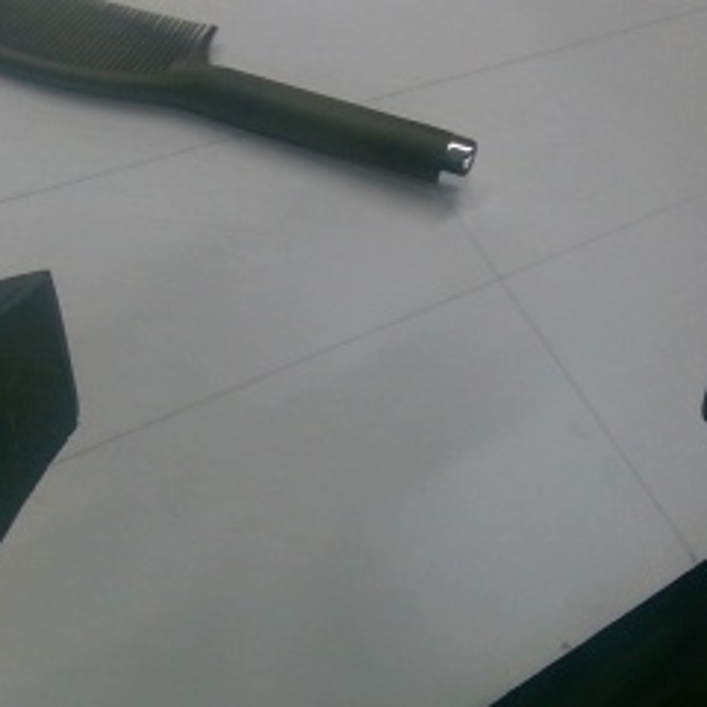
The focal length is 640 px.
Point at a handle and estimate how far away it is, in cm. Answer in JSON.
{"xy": [313, 122], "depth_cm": 22.9}
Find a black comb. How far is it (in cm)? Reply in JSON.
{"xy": [83, 45], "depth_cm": 24.0}
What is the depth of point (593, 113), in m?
0.27
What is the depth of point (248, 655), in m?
0.16
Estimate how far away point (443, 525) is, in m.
0.18
